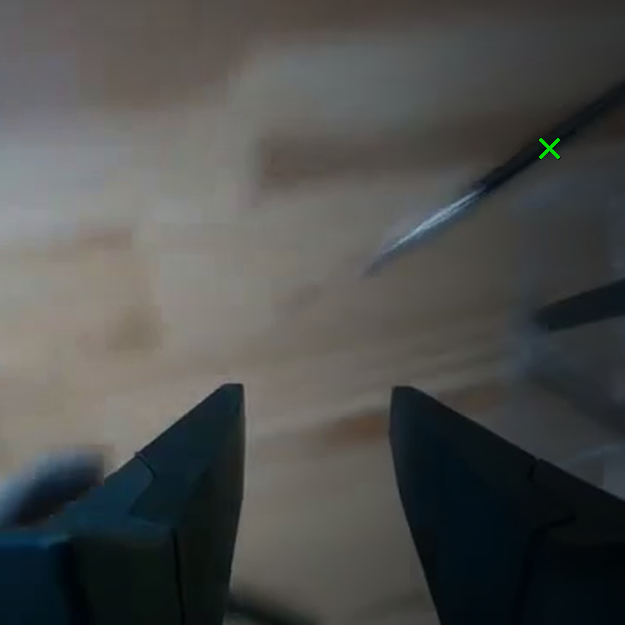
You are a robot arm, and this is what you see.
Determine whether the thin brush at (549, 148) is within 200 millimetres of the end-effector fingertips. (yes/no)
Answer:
Yes
